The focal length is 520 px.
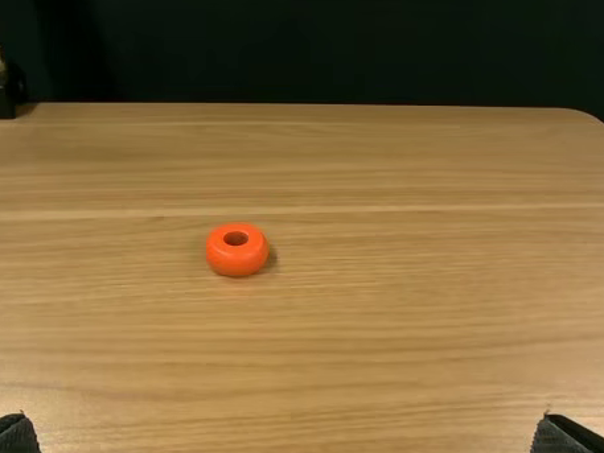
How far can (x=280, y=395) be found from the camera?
27.1cm

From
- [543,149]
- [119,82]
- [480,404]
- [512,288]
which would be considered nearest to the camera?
[480,404]

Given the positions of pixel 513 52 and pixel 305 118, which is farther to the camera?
pixel 513 52

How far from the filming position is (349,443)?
250mm

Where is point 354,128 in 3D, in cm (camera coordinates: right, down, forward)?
(5.7, -10.6, 56.9)

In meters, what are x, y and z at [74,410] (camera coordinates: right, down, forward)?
(-0.116, 0.094, 0.252)

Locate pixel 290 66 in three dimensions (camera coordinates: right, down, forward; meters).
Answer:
(-0.017, -0.219, 0.717)

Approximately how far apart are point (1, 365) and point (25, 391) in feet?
0.087

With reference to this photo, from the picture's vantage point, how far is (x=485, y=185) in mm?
484

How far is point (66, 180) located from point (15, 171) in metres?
0.051

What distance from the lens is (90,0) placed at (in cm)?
64.3

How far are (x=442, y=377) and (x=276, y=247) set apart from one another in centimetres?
15.1

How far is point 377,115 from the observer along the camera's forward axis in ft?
1.989

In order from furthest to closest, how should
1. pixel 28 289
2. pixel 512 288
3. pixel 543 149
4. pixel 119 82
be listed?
pixel 119 82 > pixel 543 149 > pixel 512 288 > pixel 28 289

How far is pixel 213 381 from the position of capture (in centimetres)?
27.5

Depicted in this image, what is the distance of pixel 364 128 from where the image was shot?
570 mm

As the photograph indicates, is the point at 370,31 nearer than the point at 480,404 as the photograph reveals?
No

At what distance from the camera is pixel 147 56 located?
0.685 metres

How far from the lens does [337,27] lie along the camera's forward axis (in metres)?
0.696

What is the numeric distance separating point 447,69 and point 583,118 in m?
0.192

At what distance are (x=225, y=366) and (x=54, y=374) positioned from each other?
93mm

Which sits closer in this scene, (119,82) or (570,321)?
(570,321)
